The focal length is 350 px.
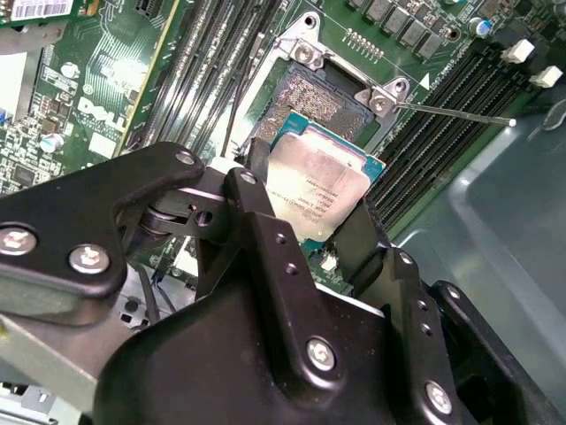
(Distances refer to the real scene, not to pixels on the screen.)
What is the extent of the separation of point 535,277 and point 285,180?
0.360ft

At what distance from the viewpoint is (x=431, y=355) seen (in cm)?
8.0

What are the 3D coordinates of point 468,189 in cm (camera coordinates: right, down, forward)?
(10.7, -1.2, 20.0)

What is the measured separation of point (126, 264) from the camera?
0.068 m

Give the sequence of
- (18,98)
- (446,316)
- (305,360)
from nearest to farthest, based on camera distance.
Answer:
(305,360), (446,316), (18,98)

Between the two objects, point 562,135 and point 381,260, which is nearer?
point 381,260

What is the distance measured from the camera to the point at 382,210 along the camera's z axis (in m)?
0.218

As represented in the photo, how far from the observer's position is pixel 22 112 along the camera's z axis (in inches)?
7.40

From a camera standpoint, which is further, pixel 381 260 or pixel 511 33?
pixel 511 33

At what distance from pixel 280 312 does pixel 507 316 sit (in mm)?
122

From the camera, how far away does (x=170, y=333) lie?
0.061 meters

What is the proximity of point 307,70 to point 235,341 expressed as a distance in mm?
146

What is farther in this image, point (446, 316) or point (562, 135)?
point (562, 135)

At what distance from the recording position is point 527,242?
0.499 ft

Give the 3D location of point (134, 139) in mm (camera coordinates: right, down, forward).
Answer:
(-78, -37, 184)

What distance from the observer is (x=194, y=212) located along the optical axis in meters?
0.105

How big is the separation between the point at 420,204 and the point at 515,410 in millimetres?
147

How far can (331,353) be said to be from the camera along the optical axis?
6.6 cm

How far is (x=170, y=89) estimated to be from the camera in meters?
0.180

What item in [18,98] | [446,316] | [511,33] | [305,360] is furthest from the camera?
[18,98]

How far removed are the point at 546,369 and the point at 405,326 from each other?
78 millimetres

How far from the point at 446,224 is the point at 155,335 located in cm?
18.2

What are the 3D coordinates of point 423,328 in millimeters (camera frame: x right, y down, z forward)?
(36, 30, 89)
